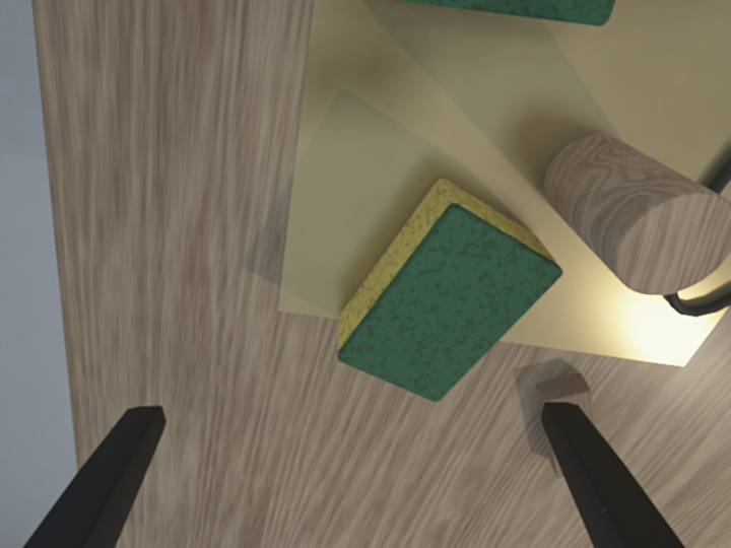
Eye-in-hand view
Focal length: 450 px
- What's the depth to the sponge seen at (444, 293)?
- ~215 mm.
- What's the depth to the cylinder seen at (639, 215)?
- ~158 mm.
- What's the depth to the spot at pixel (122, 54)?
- ~191 mm.
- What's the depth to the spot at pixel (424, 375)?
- ~243 mm.
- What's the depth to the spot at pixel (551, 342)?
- ~282 mm.
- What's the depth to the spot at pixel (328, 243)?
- ~241 mm.
